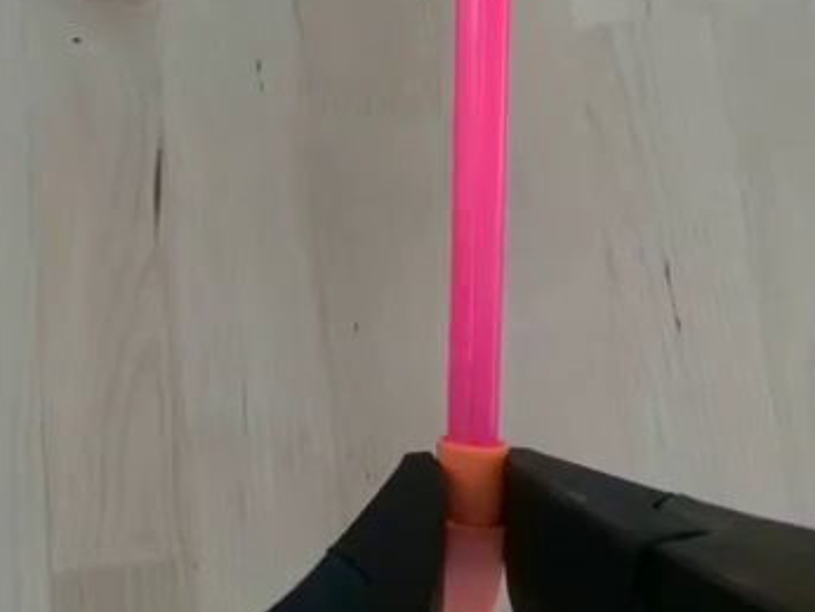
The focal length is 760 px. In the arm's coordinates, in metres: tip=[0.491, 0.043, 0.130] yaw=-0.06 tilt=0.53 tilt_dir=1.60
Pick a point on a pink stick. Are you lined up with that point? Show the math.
Pink stick: pixel (474, 368)
Where the gripper would land: (454, 492)
Offset right in the picture ~ 0.000 m
Offset up in the picture ~ 0.017 m
Picture right, in the arm's axes = (cos(yaw), sin(yaw)) = (cos(-0.06), sin(-0.06)) = (0.998, -0.060)
Picture up, in the arm's axes = (-sin(yaw), cos(yaw)) = (0.060, 0.998)
Move = offset right * picture right + offset up * picture up = 0.000 * (0.998, -0.060) + 0.017 * (0.060, 0.998) = (0.001, 0.017) m
Goal = tip + move = (0.491, 0.043) + (0.001, 0.017) = (0.492, 0.060) m
Distance to move = sqrt(0.001**2 + 0.017**2) = 0.017 m
Lined up (within 0.02 m)? 0.017 < 0.02, so yes
